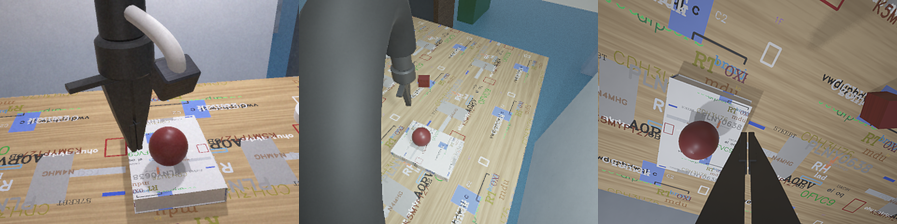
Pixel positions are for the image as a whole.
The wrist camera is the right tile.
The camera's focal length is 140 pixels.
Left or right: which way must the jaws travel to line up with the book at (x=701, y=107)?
left

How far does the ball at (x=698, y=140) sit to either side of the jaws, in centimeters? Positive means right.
-6.3

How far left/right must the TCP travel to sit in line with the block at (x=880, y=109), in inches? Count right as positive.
7.8

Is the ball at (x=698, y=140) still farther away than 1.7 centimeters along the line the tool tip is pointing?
Yes

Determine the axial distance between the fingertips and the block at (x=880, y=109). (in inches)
3.0

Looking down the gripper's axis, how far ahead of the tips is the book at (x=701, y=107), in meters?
0.085

